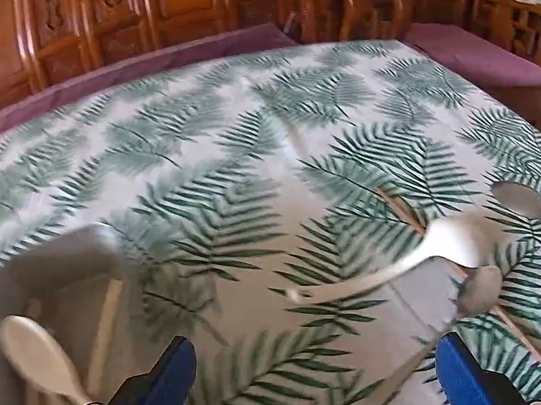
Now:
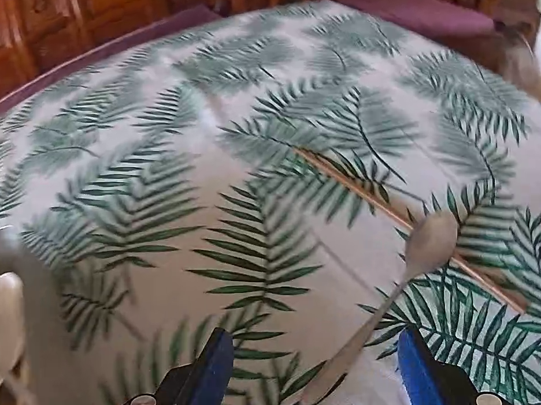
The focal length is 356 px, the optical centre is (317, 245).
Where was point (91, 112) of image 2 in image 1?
[171, 121]
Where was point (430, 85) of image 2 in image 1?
[488, 143]
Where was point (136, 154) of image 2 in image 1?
[220, 173]
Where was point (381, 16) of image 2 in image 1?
[446, 63]
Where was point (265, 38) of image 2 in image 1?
[339, 74]
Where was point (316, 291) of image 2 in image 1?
[379, 321]
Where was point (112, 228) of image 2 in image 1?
[198, 240]
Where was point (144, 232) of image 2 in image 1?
[229, 247]
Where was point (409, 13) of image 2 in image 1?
[469, 58]
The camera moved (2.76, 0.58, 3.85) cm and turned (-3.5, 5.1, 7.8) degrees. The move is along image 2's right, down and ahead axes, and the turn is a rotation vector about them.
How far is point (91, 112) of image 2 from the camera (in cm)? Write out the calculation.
Same point in image 1: (171, 121)
Lens distortion: too large to triangulate
Estimated depth ≈ 34.4 cm
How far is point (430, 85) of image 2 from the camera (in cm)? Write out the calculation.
Same point in image 1: (488, 143)
Lens distortion: too large to triangulate
Estimated depth ≈ 35.8 cm
